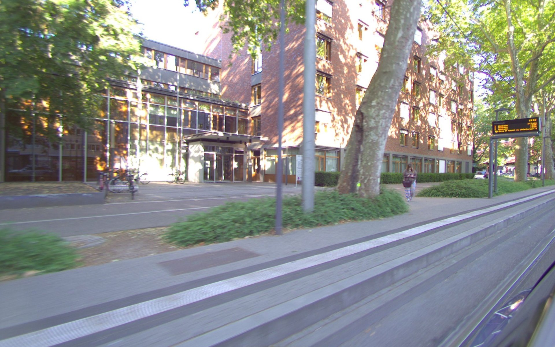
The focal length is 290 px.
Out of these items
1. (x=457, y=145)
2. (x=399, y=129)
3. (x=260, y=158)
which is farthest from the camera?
(x=457, y=145)

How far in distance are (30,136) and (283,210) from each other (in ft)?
65.3

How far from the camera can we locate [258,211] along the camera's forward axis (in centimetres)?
593

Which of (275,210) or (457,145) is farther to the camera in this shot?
(457,145)

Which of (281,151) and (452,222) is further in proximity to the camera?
(452,222)

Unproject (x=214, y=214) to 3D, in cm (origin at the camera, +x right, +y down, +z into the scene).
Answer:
(-128, 92, 624)

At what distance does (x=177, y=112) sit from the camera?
24.4 m

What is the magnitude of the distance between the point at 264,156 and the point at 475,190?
16774 millimetres

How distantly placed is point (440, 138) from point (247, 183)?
104ft

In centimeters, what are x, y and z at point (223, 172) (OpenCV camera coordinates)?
(-469, 24, 2694)

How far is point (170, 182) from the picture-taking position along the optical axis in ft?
68.3

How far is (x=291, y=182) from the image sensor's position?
24.1m

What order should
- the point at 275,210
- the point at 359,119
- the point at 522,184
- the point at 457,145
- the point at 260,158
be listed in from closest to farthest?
the point at 275,210 < the point at 359,119 < the point at 522,184 < the point at 260,158 < the point at 457,145

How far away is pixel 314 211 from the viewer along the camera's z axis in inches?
256

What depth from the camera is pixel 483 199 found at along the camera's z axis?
11.6 meters

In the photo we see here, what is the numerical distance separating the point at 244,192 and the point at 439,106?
3638 centimetres

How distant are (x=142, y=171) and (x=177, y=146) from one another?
23.2 ft

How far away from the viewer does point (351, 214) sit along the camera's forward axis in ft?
22.3

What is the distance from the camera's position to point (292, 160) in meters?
24.4

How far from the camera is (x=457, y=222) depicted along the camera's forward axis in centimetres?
637

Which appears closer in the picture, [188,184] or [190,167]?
[188,184]

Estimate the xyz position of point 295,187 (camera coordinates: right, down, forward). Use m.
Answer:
(1.44, 1.12, 19.36)

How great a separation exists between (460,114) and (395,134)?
21.5 m
